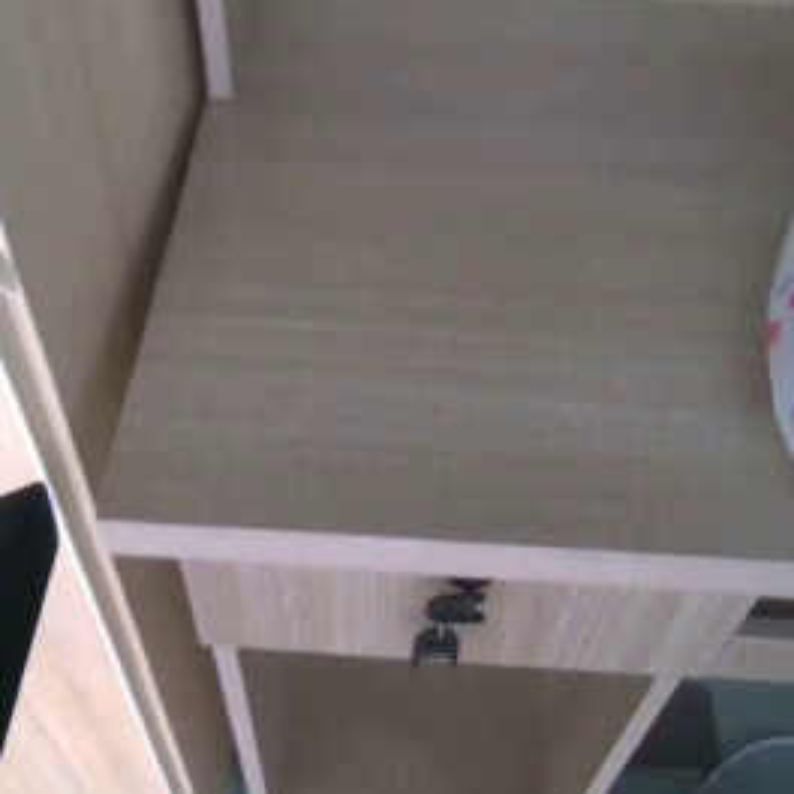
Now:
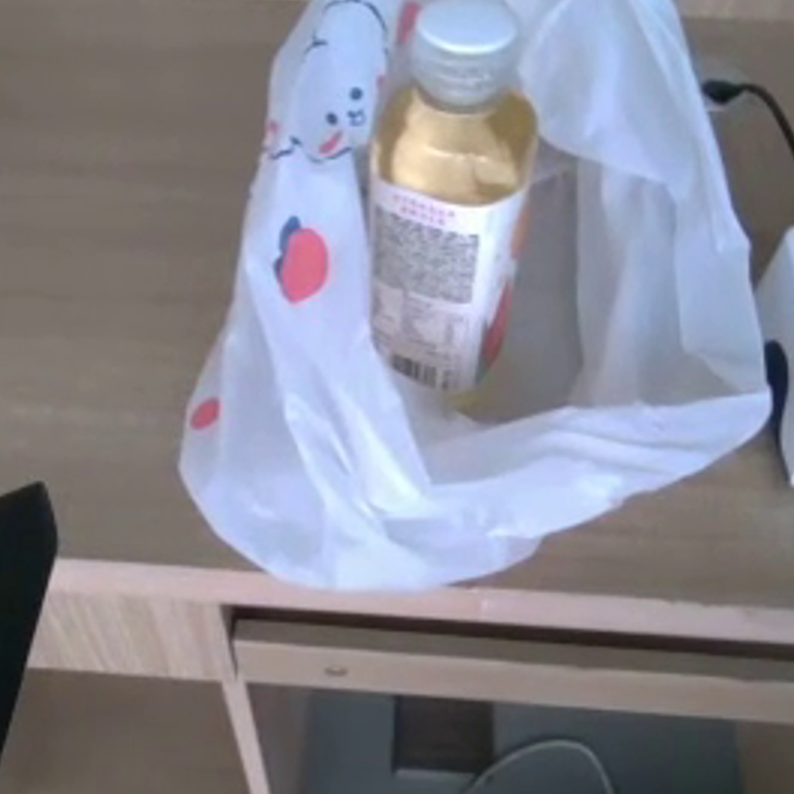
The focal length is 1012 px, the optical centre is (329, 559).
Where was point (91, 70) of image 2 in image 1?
[492, 69]
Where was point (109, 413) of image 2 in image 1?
[655, 411]
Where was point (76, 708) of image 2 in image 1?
[328, 708]
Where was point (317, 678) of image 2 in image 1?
[793, 673]
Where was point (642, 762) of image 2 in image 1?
out of view
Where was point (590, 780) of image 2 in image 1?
out of view
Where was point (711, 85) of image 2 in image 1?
out of view
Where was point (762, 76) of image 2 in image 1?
out of view
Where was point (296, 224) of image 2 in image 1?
out of view
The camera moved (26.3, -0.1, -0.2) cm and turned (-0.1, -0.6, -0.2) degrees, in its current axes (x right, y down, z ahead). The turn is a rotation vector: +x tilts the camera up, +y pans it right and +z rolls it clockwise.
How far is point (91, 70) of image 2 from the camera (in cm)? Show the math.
Match in image 1: (492, 69)
Lens distortion: small
Corrected for the turn = (492, 69) rotated by (0.1, 0.6, 0.2) degrees = (505, 67)
Disparity in x = 505 − 91 = 414 px
Pixels from centre = 505 − 329 = 176 px
Depth = (focal length × move right − pixels from centre × move ahead) ÷ disparity = (1012 × 26.3 − 176 × (-0.2)) ÷ 414 = (26615.6 − (-35.2)) ÷ 414 = 26650.8 ÷ 414 = 64.4 cm
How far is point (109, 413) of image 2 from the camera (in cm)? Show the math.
Match in image 1: (655, 411)
Lens distortion: small
Corrected for the turn = (655, 411) rotated by (0.1, 0.6, 0.2) degrees = (667, 410)
Disparity in x = 667 − 109 = 558 px
Pixels from centre = 667 − 329 = 338 px
Depth = (focal length × move right − pixels from centre × move ahead) ÷ disparity = (1012 × 26.3 − 338 × (-0.2)) ÷ 558 = (26615.6 − (-67.6)) ÷ 558 = 26683.2 ÷ 558 = 47.8 cm
